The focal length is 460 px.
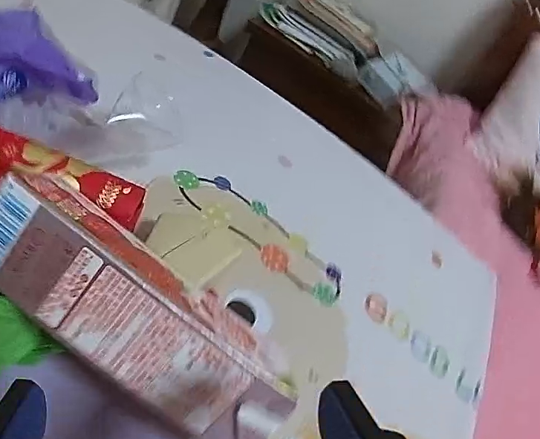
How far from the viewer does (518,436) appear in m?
0.494

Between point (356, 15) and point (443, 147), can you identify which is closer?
point (443, 147)

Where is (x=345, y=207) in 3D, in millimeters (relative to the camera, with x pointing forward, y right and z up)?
(350, 58, 10)

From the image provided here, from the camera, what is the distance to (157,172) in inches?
11.03

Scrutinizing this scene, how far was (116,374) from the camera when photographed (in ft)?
0.452

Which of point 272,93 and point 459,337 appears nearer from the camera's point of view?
point 459,337

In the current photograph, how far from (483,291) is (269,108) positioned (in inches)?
9.83

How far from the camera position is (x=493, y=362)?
0.554m

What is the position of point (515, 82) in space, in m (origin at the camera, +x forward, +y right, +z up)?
(0.969, 0.608, 0.338)

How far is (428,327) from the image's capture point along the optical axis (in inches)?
12.15

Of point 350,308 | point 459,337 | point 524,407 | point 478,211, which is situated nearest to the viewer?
point 350,308

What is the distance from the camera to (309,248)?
11.76 inches

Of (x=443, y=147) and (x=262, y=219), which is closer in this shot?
(x=262, y=219)

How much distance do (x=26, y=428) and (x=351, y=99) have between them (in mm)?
1007

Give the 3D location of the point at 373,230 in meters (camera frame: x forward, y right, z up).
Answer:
(0.348, 0.081, -0.008)

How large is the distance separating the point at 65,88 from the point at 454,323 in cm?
31.2

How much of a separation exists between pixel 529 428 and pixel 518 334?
158mm

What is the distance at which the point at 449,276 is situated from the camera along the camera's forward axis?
363 millimetres

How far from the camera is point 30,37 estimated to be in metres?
0.231

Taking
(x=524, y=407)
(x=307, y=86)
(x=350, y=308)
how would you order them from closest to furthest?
(x=350, y=308)
(x=524, y=407)
(x=307, y=86)

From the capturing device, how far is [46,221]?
133 mm

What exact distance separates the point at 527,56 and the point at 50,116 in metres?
1.120

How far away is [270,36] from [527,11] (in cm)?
69.0
